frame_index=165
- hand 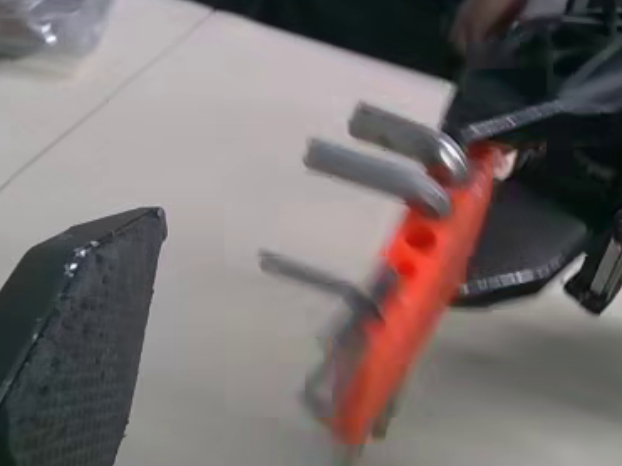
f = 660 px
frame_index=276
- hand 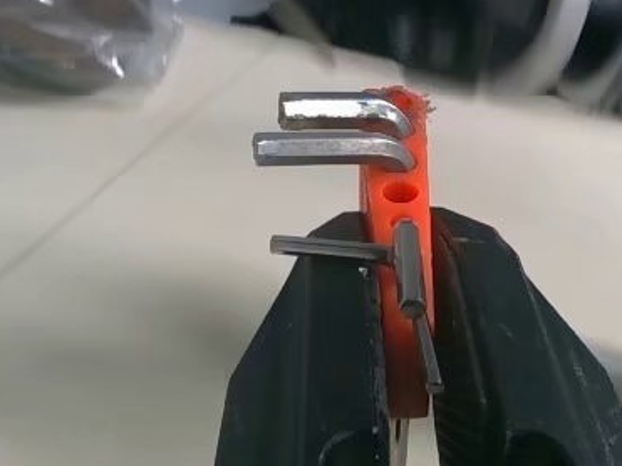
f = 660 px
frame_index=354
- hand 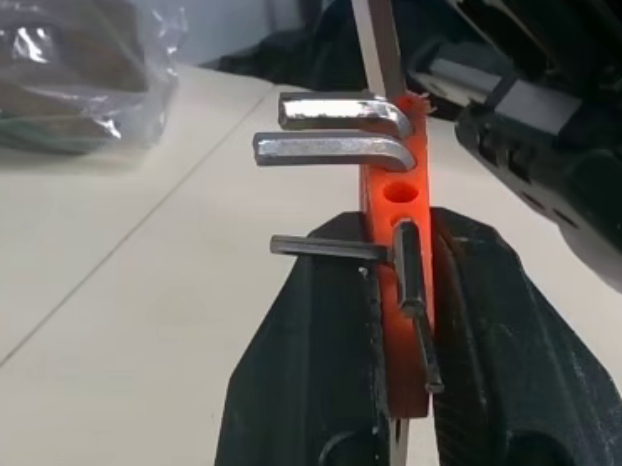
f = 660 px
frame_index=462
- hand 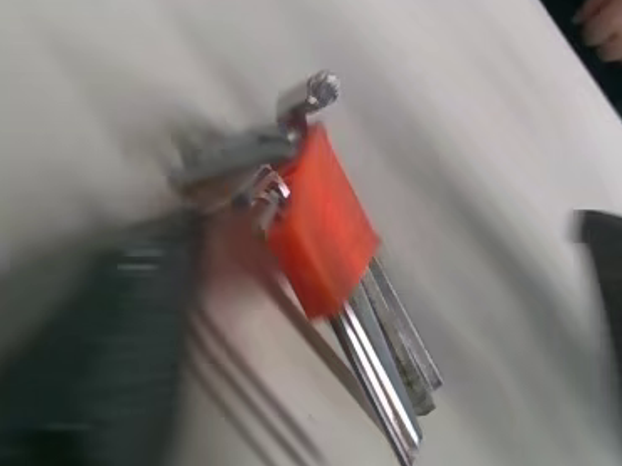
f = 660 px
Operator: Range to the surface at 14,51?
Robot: 10.0 centimeters
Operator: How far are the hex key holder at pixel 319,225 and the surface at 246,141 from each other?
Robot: 2.1 centimeters
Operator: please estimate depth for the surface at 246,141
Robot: 11.4 centimeters
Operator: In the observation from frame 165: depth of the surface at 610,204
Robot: 15.2 centimeters
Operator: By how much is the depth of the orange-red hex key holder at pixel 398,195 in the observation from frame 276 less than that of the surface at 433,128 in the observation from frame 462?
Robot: 12.8 centimeters
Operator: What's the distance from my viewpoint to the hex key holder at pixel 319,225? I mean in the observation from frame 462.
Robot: 10.6 centimeters
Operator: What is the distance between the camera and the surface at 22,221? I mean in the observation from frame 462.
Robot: 8.7 centimeters
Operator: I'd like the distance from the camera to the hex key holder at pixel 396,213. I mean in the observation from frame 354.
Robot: 8.2 centimeters
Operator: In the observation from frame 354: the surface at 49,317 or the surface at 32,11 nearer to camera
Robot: The surface at 49,317
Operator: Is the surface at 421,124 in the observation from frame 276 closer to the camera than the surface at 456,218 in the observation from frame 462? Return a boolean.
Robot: True
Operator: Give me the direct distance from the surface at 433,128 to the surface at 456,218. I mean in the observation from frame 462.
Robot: 3.5 centimeters
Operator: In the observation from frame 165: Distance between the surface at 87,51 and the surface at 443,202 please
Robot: 46.1 centimeters
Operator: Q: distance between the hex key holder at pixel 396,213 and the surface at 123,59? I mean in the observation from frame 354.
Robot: 48.4 centimeters
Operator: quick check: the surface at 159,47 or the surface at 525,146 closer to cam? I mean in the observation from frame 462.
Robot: The surface at 159,47
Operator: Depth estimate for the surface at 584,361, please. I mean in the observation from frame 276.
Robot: 6.7 centimeters
